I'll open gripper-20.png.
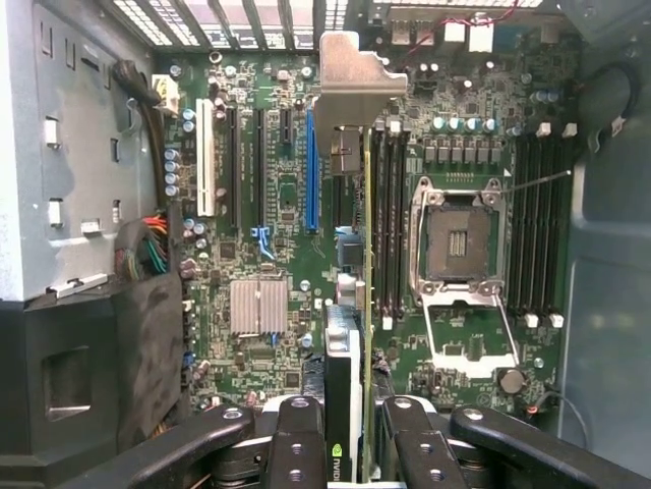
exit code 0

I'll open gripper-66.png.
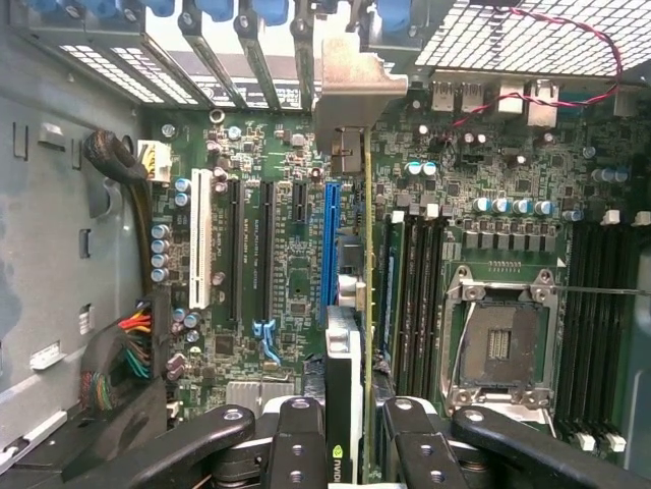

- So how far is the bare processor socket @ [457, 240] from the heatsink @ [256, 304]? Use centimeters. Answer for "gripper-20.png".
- Roughly 16.7 cm.
